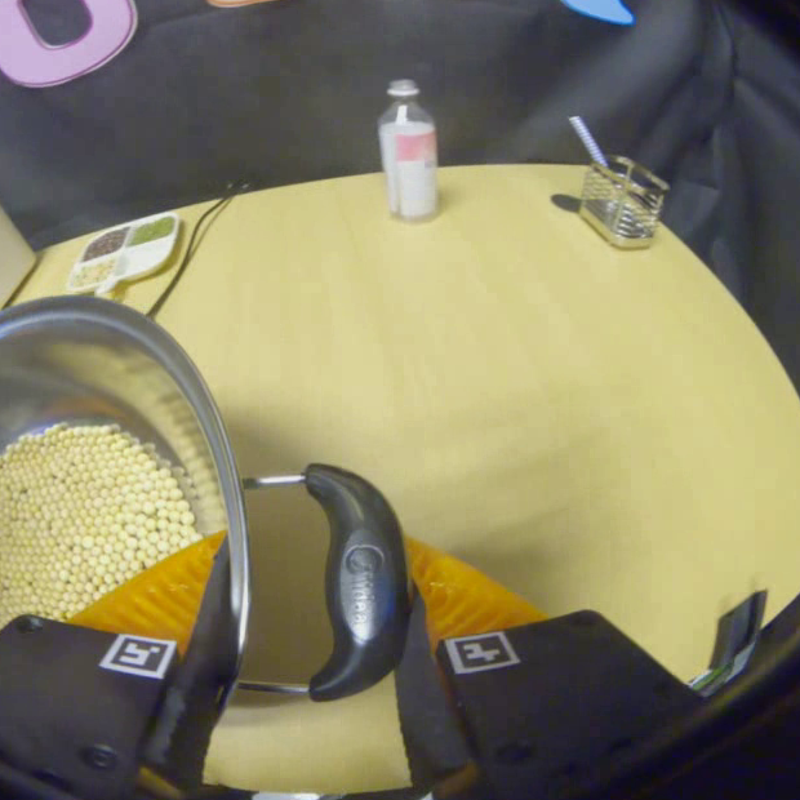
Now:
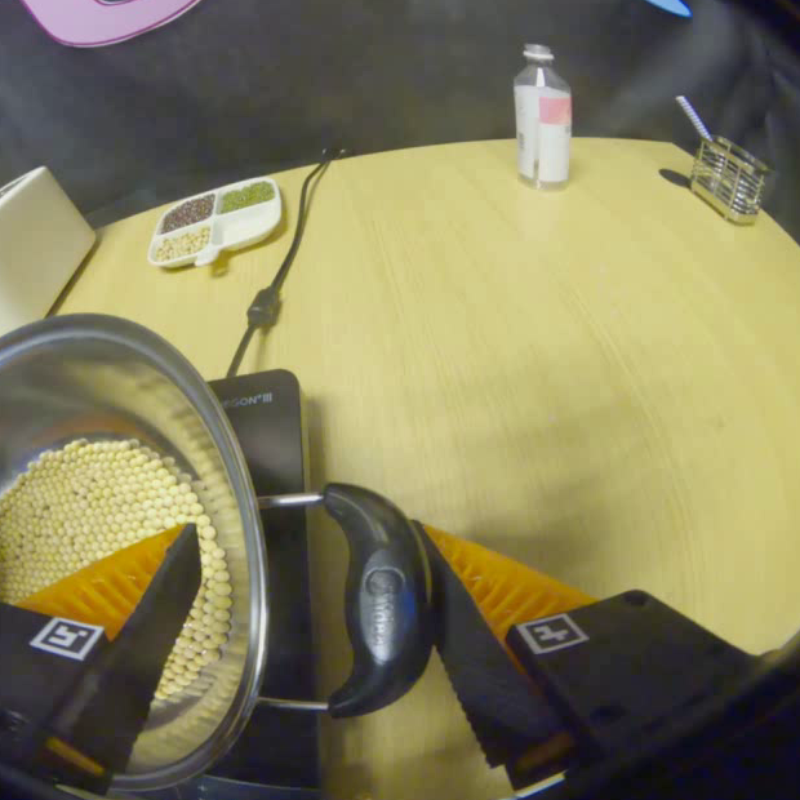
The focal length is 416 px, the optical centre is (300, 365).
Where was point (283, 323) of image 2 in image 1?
hidden
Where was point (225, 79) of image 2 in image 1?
[145, 121]
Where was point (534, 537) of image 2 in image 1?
[289, 525]
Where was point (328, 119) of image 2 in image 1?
[234, 156]
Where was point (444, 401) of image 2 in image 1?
[244, 411]
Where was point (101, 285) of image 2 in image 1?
hidden
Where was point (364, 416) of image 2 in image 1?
hidden
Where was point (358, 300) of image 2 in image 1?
[207, 326]
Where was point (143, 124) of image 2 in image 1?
[78, 159]
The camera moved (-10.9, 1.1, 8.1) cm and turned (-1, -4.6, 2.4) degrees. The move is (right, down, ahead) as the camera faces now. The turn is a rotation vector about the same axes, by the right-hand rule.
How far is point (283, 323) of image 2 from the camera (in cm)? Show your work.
Match in image 1: hidden, so can't triangulate
Depth by eye ≈ 33.4 cm
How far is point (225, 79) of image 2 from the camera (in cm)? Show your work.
Match in image 1: (145, 121)
Lens distortion: too large to triangulate
Depth by eye ≈ 40.5 cm
